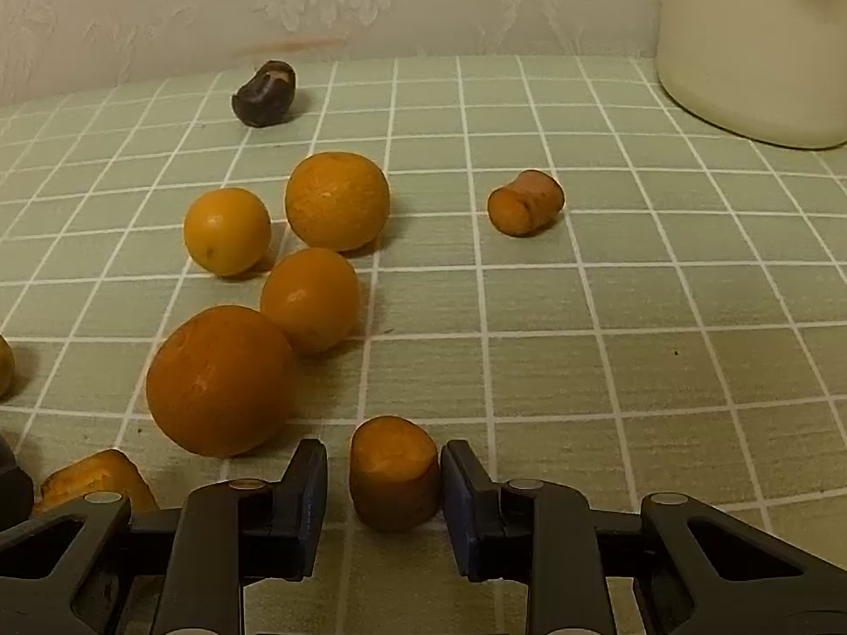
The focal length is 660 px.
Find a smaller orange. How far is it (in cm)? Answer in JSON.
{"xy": [310, 298], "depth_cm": 19.8}
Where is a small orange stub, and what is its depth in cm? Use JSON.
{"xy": [525, 203], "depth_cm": 24.0}
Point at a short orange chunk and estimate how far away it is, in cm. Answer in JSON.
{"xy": [392, 482], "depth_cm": 13.3}
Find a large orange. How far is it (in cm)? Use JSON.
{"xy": [220, 381], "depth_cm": 16.5}
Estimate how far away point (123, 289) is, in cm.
24.7
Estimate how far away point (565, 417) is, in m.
0.186
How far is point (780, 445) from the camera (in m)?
0.168
